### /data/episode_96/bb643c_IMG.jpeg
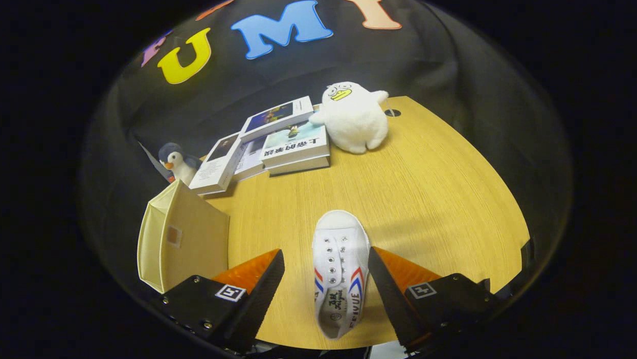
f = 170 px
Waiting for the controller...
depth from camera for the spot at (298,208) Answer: 34.6 centimetres
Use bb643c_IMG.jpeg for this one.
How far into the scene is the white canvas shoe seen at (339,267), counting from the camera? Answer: 19.8 centimetres
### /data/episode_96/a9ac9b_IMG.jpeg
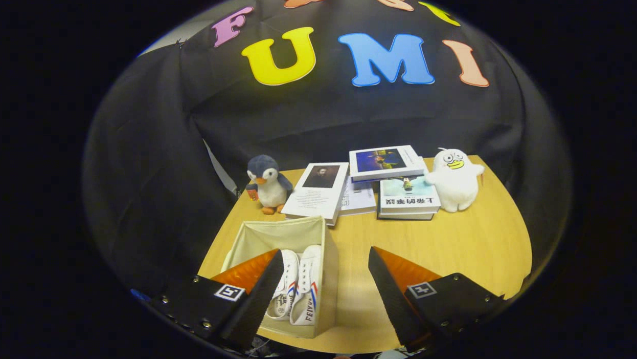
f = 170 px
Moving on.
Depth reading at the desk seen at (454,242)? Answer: 31.1 centimetres
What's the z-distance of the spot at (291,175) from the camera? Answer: 81.6 centimetres
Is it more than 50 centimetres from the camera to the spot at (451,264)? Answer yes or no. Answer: No
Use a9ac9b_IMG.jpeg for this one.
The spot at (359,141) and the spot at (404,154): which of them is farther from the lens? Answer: The spot at (359,141)
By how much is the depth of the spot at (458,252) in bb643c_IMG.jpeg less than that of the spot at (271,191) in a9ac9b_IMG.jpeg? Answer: 36.9 centimetres
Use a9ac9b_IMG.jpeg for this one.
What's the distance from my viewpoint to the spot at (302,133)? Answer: 78.6 centimetres
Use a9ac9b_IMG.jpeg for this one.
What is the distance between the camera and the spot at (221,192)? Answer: 97.6 centimetres
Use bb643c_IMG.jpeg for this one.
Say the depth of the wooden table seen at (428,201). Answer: 26.3 centimetres
